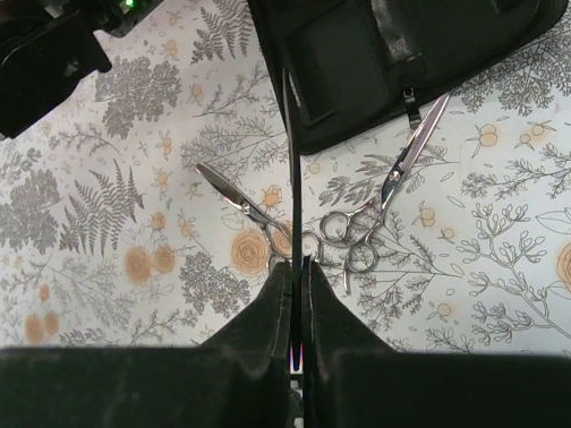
Give me the depth of the spot at pixel 538,5.
Roughly 24.6 centimetres from the viewpoint.

Give me the depth of the spot at pixel 189,317.
Roughly 43.8 centimetres from the viewpoint.

Give me the depth of the spot at pixel 110,79.
Roughly 49.3 centimetres from the viewpoint.

Give me the depth of the spot at pixel 135,255.
Roughly 47.7 centimetres from the viewpoint.

Give me the depth of the spot at pixel 168,199.
Roughly 45.1 centimetres from the viewpoint.

Give me the depth of the spot at pixel 133,17.
Roughly 26.6 centimetres from the viewpoint.

